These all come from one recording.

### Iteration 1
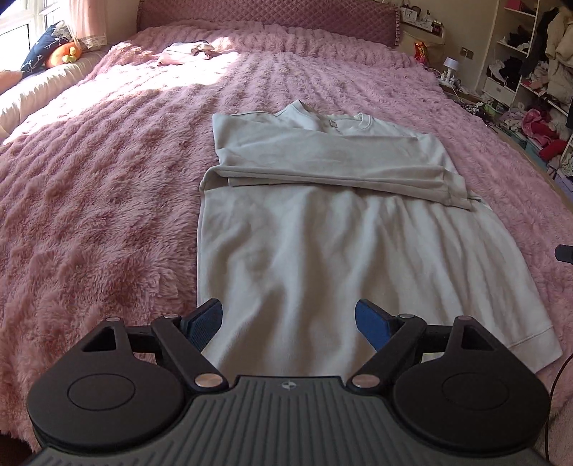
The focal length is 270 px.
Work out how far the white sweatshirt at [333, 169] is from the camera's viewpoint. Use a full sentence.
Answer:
The z-distance from the camera to the white sweatshirt at [333, 169] is 39.4 centimetres.
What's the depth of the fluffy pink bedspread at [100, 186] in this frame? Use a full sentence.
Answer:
The fluffy pink bedspread at [100, 186] appears at a camera distance of 33.0 centimetres.
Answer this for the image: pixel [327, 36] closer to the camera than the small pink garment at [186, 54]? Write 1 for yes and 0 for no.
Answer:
0
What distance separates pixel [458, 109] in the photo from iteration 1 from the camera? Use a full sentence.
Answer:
The camera's distance to pixel [458, 109] in the photo from iteration 1 comes out to 87.7 centimetres.
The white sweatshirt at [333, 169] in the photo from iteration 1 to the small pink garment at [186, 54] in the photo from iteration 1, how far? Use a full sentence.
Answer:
As the crow flies, the white sweatshirt at [333, 169] in the photo from iteration 1 to the small pink garment at [186, 54] in the photo from iteration 1 is 114.3 centimetres.

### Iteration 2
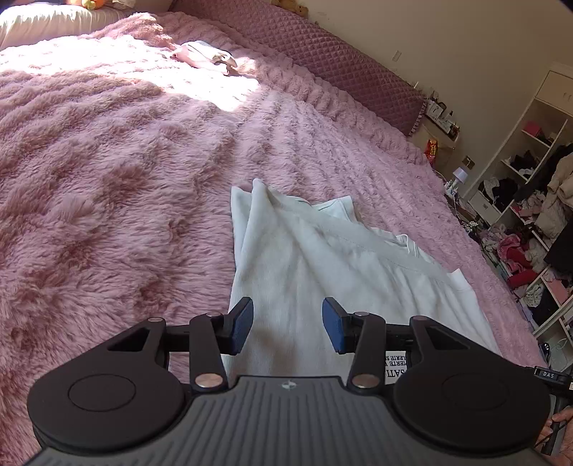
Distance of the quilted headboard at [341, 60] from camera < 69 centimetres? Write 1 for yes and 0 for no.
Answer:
0
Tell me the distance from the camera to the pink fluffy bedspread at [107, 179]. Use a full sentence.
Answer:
The distance between the lens and the pink fluffy bedspread at [107, 179] is 20.4 centimetres.
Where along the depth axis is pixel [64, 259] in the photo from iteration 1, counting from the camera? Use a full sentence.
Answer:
The estimated depth of pixel [64, 259] in the photo from iteration 1 from the camera is 23.3 centimetres.
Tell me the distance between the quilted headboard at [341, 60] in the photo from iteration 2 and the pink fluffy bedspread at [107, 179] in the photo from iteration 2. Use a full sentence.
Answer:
The segment joining the quilted headboard at [341, 60] in the photo from iteration 2 and the pink fluffy bedspread at [107, 179] in the photo from iteration 2 has a length of 184.6 centimetres.
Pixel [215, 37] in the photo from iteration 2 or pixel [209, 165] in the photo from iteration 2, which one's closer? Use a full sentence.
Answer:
Of pixel [209, 165] in the photo from iteration 2 and pixel [215, 37] in the photo from iteration 2, the shallower in depth is pixel [209, 165] in the photo from iteration 2.
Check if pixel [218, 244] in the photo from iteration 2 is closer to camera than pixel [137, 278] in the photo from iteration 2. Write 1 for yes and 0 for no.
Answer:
0
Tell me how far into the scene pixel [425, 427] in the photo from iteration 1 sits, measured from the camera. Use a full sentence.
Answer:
Measured from the camera, pixel [425, 427] in the photo from iteration 1 is 4.0 centimetres away.
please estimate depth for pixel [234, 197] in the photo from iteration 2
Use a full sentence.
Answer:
Pixel [234, 197] in the photo from iteration 2 appears at a camera distance of 28.4 centimetres.
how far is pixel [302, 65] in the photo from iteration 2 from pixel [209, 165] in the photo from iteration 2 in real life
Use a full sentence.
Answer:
Going straight from pixel [209, 165] in the photo from iteration 2 to pixel [302, 65] in the photo from iteration 2 covers 161.9 centimetres.
